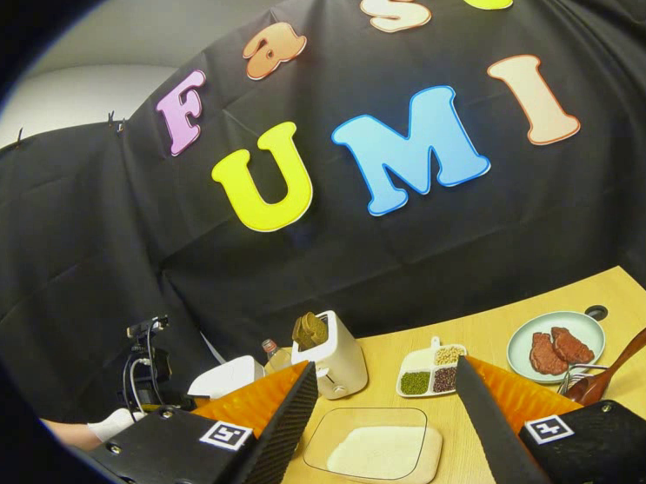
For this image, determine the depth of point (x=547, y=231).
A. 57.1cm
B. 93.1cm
A
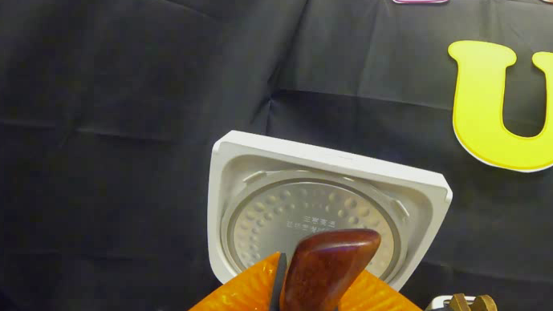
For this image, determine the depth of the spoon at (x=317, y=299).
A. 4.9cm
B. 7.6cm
B
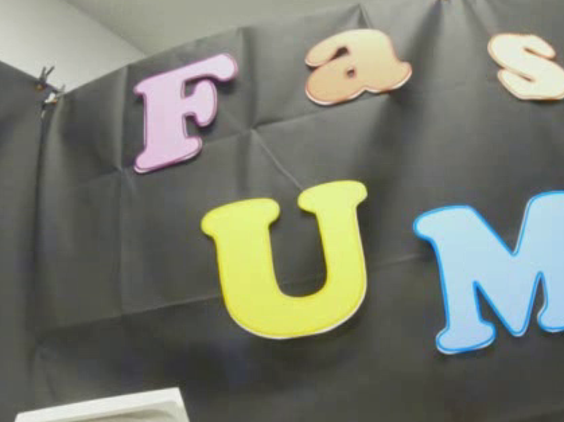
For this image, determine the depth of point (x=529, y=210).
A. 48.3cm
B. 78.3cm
B
